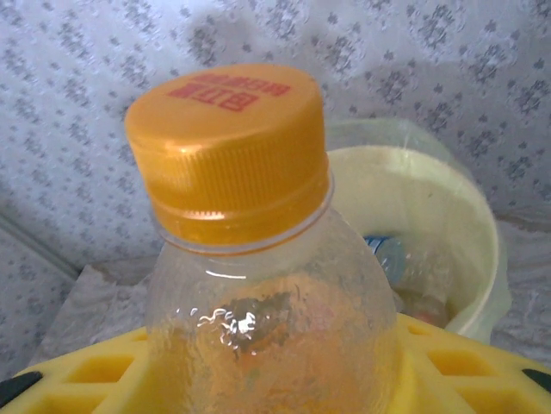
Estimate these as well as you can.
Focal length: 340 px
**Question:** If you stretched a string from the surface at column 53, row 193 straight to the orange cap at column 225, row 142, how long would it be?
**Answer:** Approximately 0.822 m.

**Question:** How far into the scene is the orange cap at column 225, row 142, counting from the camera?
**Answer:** Approximately 0.054 m.

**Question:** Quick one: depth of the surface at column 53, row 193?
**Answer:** Approximately 0.724 m.

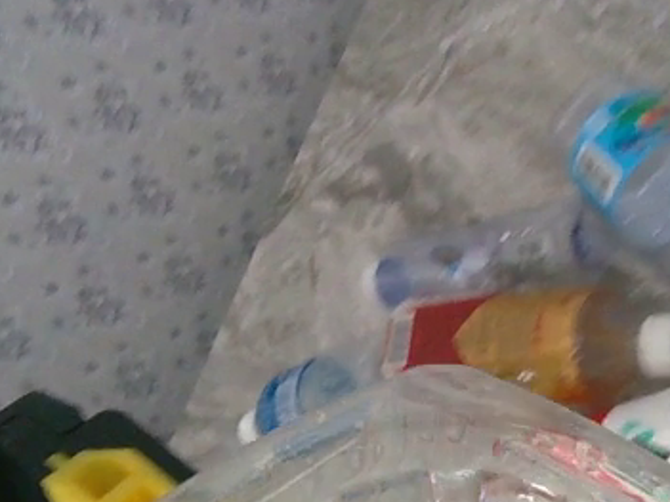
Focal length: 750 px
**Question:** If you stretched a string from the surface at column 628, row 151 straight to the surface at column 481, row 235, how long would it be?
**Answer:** Approximately 0.111 m.

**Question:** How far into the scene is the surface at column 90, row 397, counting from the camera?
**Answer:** Approximately 0.752 m.

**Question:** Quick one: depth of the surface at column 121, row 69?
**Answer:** Approximately 0.728 m.

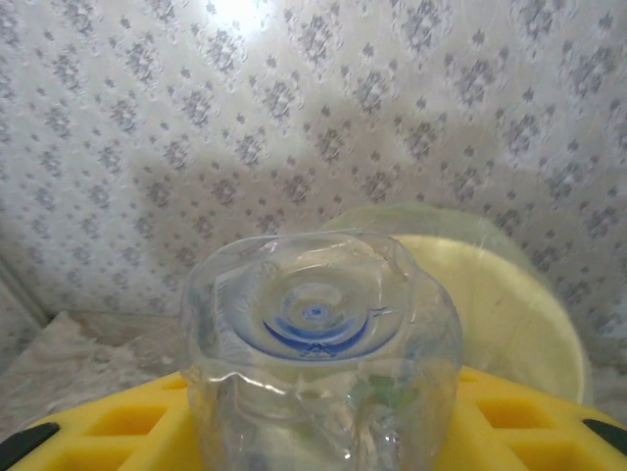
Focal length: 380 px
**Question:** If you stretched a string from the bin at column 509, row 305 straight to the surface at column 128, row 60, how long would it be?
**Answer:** Approximately 0.536 m.

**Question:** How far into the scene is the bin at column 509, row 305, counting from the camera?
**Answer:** Approximately 0.378 m.

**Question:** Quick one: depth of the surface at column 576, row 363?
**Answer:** Approximately 0.274 m.

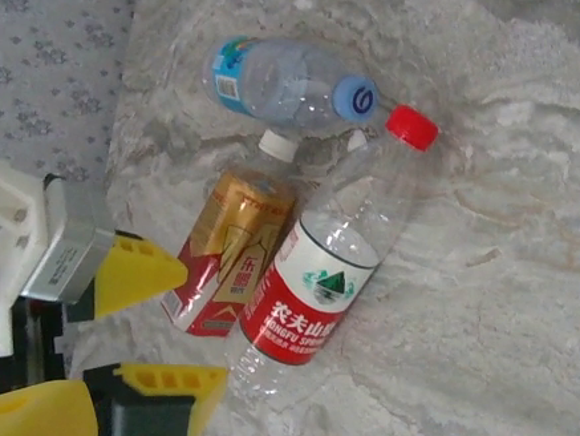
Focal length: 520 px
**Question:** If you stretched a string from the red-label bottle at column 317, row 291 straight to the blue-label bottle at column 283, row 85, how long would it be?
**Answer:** Approximately 0.167 m.

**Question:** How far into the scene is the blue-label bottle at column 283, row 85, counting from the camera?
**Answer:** Approximately 0.406 m.

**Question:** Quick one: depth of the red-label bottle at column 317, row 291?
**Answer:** Approximately 0.341 m.

